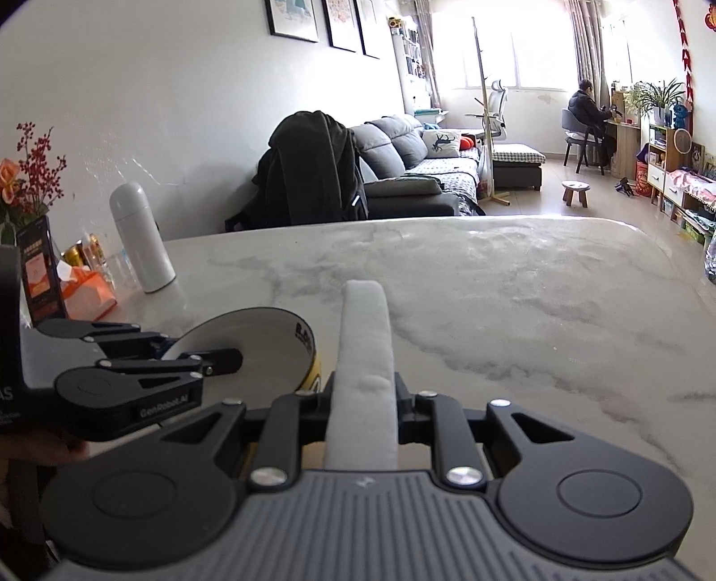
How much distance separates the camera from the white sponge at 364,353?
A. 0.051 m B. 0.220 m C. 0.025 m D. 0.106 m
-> D
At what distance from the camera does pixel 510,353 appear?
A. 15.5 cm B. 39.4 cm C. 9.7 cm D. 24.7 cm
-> D
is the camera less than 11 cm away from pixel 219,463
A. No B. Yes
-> B
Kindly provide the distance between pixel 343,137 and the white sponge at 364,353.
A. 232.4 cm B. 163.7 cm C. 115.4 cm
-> C
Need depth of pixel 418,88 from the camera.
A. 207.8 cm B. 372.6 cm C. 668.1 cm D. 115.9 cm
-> B
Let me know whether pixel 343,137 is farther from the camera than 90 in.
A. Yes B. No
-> B
